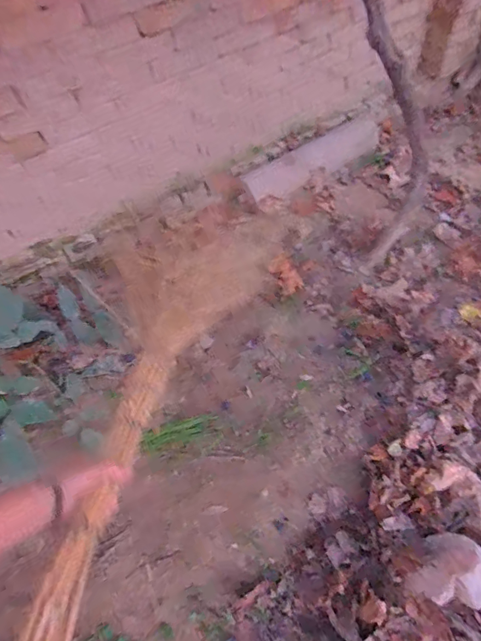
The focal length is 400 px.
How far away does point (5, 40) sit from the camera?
1.047m

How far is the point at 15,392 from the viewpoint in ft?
3.448

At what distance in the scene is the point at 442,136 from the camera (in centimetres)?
180.2

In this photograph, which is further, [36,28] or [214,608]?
[36,28]

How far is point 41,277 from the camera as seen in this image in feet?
4.709

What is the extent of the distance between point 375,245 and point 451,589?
3.358 ft

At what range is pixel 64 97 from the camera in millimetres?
1217

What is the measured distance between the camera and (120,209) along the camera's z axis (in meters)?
1.533

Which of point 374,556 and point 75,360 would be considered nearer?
point 374,556

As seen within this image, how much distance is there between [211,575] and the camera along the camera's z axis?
2.999 feet

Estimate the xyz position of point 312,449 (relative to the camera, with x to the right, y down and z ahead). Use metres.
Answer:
(0.191, 0.346, 1.045)

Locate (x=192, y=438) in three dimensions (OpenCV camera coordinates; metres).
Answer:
(-0.136, 0.337, 1.117)

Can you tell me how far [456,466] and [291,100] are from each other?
150.2 centimetres

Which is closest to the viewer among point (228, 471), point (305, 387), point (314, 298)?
point (228, 471)

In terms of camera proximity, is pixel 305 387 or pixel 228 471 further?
pixel 305 387

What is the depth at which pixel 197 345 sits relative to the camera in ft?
4.237

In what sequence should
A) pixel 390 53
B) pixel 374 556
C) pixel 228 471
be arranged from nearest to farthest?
pixel 374 556
pixel 228 471
pixel 390 53

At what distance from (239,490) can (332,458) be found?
0.834 ft

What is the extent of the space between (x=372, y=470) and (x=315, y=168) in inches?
48.13

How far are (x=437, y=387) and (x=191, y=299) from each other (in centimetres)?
77.8

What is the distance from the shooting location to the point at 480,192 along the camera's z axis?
161.2cm

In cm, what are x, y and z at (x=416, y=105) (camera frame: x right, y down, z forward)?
(90.3, -109.7, 206.1)

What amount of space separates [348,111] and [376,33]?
0.299 m
